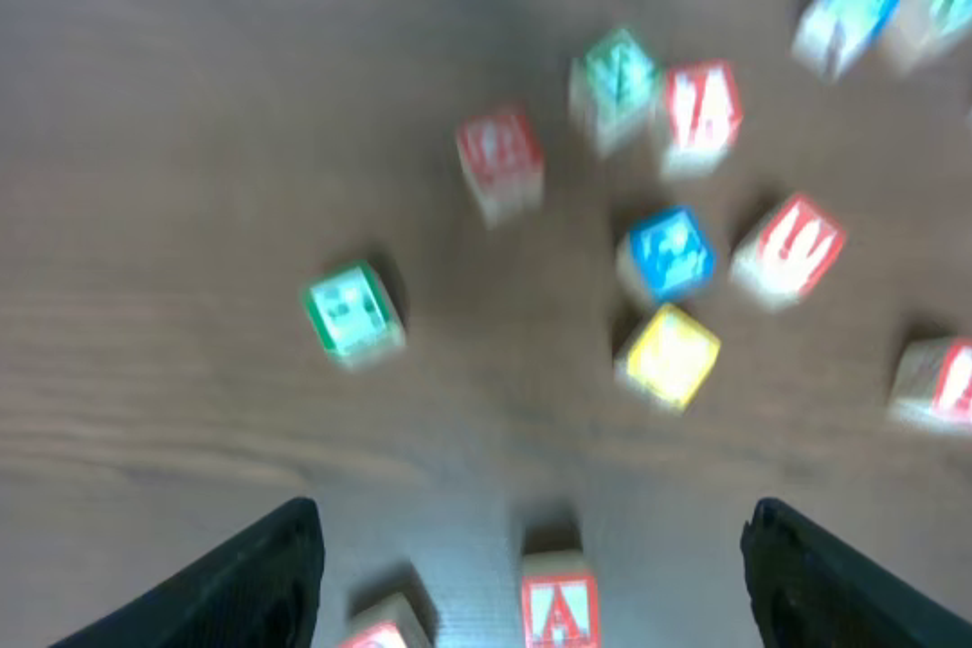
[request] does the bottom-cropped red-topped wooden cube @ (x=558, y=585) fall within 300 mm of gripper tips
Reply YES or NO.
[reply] YES
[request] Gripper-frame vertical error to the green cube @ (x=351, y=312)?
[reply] The up/down move of the end effector in its own frame that lines it up with the green cube @ (x=351, y=312) is 2.9 cm down.
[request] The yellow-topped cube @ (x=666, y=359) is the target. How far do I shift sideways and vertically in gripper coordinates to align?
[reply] Go 5.8 cm to the right and 4.9 cm down.
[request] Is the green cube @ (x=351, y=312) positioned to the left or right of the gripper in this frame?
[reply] The answer is left.
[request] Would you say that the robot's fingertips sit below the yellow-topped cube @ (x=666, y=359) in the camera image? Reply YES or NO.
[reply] YES.
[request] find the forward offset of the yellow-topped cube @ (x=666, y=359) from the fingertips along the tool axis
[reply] About 14.3 cm, forward only.
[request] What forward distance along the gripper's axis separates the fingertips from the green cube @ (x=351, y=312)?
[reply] Close to 14.7 cm.
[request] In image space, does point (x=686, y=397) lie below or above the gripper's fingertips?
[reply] In the photo, point (x=686, y=397) is above the gripper's fingertips.
